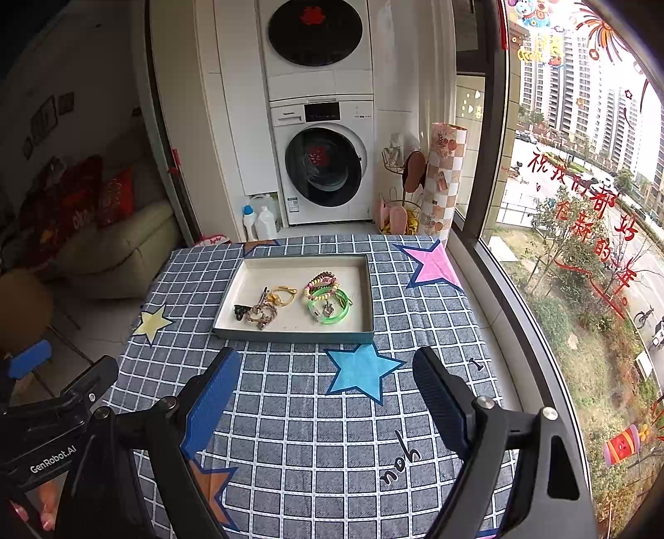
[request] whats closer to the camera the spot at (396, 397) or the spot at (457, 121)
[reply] spot at (396, 397)
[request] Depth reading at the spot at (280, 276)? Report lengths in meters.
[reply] 0.57
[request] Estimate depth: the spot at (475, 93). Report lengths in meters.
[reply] 0.91
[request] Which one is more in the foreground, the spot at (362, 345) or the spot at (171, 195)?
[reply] spot at (362, 345)
